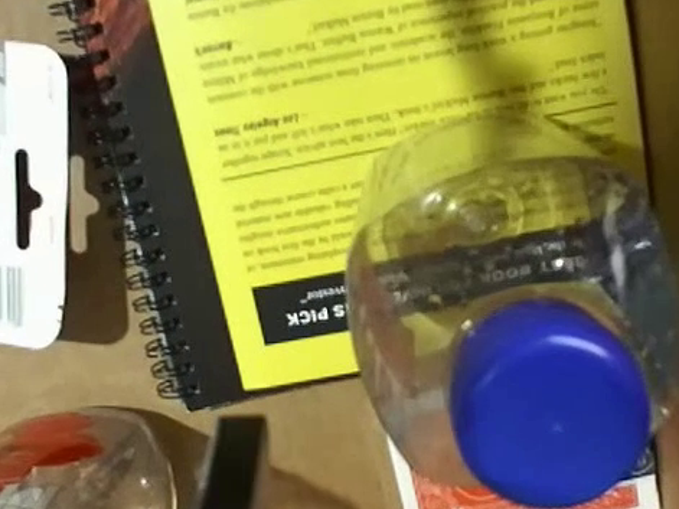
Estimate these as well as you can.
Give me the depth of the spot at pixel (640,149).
In this image, the depth of the spot at pixel (640,149) is roughly 32.4 cm.

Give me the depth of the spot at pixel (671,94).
In this image, the depth of the spot at pixel (671,94) is roughly 28.9 cm.

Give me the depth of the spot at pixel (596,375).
In this image, the depth of the spot at pixel (596,375) is roughly 15.4 cm.

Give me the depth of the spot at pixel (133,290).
In this image, the depth of the spot at pixel (133,290) is roughly 38.2 cm.

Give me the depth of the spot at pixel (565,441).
In this image, the depth of the spot at pixel (565,441) is roughly 15.5 cm.

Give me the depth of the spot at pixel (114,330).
In this image, the depth of the spot at pixel (114,330) is roughly 38.4 cm.

